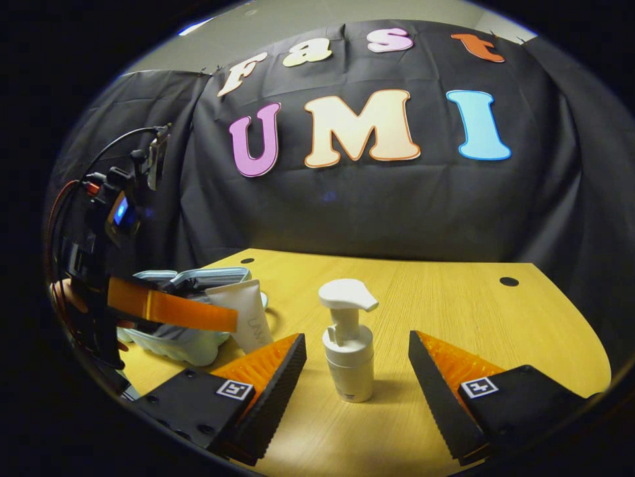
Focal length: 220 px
Compare the depth of the spot at pixel (x=518, y=234) and the spot at pixel (x=479, y=371); which is closer to the camera? Use a full sentence.
Looking at the spot at pixel (x=518, y=234) and the spot at pixel (x=479, y=371), what sits nearer the lens is the spot at pixel (x=479, y=371).

How far apart are the white pump bottle at (x=348, y=348) and the spot at pixel (x=494, y=240) in real space, point to point? Report lengths in cm. Use a full sentence. Answer "absent" if you can't see it.
The segment joining the white pump bottle at (x=348, y=348) and the spot at pixel (x=494, y=240) has a length of 63.4 centimeters.

From where this photo was taken, how far away is the spot at pixel (x=239, y=168)? Report lengths in cm. Use a full sentence.
In camera coordinates, the spot at pixel (x=239, y=168) has a depth of 84.6 centimeters.

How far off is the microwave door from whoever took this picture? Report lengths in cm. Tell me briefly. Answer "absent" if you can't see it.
absent

